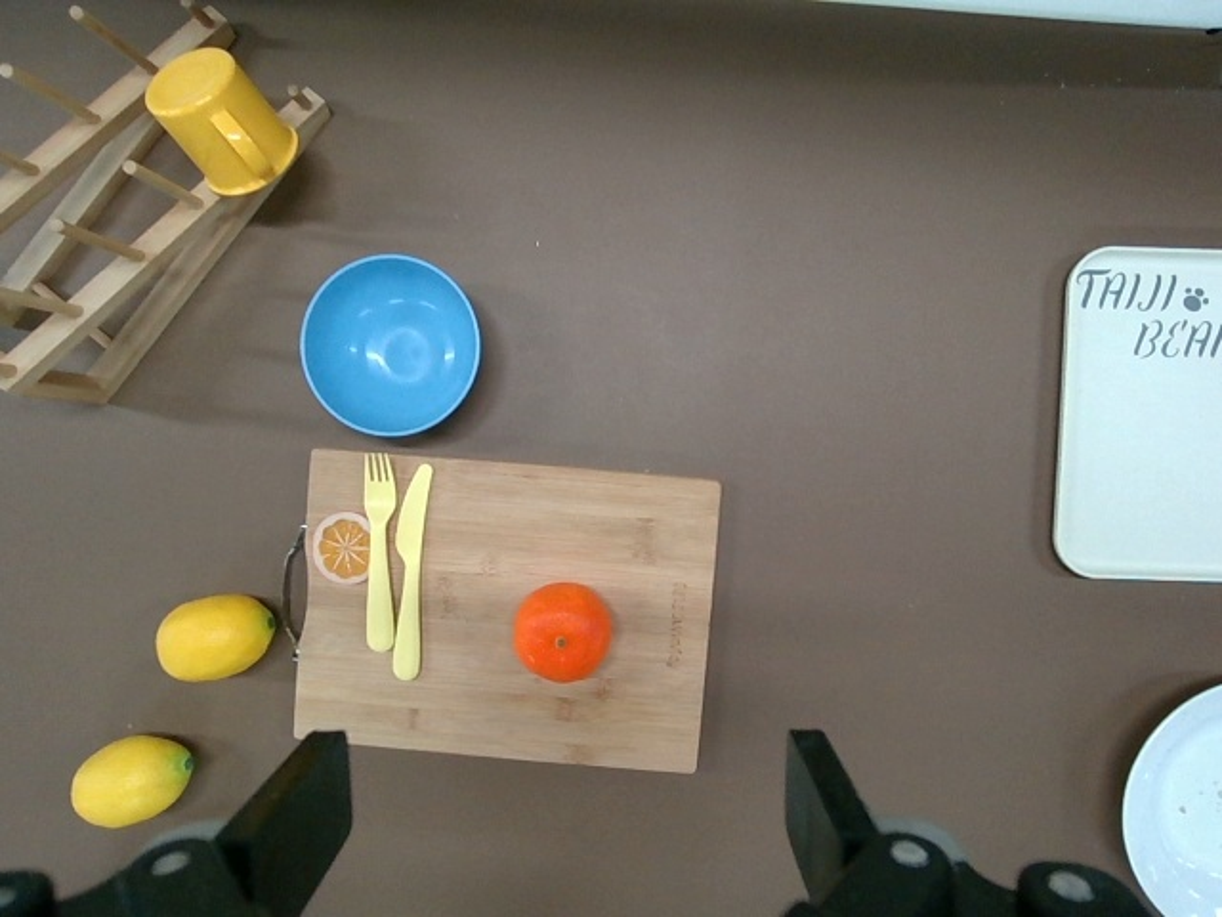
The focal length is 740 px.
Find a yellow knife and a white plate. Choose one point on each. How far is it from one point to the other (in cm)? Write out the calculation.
Yellow knife: at (409, 535), depth ≈ 58.6 cm
White plate: at (1138, 459), depth ≈ 58.7 cm
Offset in the image plane ≈ 58.5 cm
Depth offset = 58.7 - 58.6 = 0.1 cm
Straight-line distance = sqrt(offset in the image plane^2 + depth offset^2) = sqrt(58.5^2 + 0.1^2) = 58.5 cm
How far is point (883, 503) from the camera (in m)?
0.59
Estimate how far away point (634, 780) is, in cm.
59.9
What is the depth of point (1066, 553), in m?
0.59
